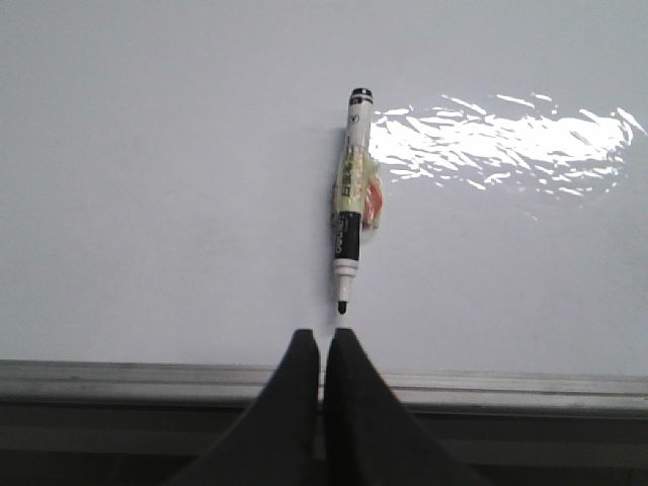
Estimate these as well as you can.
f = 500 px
* **the whiteboard at (172, 129) side-to-side offset from the jaws (inches):** 3.8 left
* **the marker at (351, 184) side relative to gripper (left/right):** right
* **wrist image vertical delta from the tool axis to the whiteboard at (172, 129) (inches):** 0.6 up
